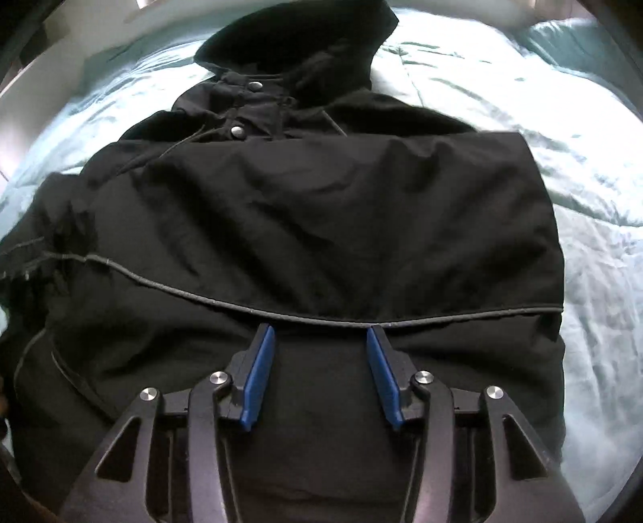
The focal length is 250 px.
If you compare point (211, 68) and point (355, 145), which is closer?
point (355, 145)

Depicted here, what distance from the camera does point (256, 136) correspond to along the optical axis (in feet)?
0.571

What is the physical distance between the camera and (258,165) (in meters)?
0.127

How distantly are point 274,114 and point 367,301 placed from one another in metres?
0.172

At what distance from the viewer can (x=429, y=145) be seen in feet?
0.426

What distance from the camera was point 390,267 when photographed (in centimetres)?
11.5

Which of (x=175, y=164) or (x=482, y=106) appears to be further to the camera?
(x=482, y=106)

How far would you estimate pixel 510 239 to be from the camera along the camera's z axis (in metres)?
0.100

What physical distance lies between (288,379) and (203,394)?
0.042 meters

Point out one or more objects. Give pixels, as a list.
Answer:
- hood (297, 36)
- light blue bed cover (542, 133)

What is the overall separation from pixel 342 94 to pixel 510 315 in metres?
0.212

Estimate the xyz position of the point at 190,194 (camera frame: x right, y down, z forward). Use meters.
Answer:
(-0.077, -0.043, 0.125)

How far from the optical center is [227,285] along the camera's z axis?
0.380ft

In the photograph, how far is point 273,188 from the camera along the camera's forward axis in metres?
0.122

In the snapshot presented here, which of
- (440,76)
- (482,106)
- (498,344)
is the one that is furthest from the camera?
(440,76)

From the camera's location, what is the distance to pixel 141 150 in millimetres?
180

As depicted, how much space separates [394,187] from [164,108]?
0.336 metres

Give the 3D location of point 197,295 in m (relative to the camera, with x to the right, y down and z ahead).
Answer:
(-0.061, 0.013, 0.111)
